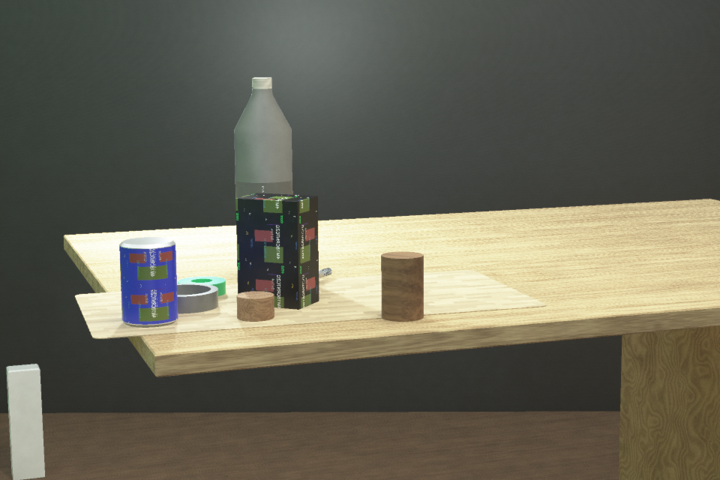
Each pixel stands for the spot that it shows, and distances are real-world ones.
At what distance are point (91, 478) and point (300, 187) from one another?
111.7 centimetres

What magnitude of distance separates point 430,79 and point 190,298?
7.951 ft

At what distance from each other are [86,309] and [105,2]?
243.6 centimetres

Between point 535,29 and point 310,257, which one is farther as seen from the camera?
point 535,29

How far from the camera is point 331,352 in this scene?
66.49 inches

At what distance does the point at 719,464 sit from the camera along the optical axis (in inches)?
105.67

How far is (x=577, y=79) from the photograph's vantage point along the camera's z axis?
4140 millimetres

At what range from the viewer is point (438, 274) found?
210.8 centimetres

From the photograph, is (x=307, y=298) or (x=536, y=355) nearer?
(x=307, y=298)

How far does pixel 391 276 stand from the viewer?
177.2 cm

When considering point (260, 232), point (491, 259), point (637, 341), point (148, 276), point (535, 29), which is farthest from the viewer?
point (535, 29)

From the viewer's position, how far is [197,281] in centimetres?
199.0

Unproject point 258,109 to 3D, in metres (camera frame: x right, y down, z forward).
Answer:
(-0.154, -0.198, 2.024)

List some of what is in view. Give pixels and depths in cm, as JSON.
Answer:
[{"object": "can", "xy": [148, 281], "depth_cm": 174.3}, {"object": "cylinder", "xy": [402, 286], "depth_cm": 177.0}]

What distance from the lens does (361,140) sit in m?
4.18

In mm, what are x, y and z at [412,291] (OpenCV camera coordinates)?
(69, 68, 1774)

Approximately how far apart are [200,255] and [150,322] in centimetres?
56.9

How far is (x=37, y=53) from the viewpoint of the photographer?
415.7cm
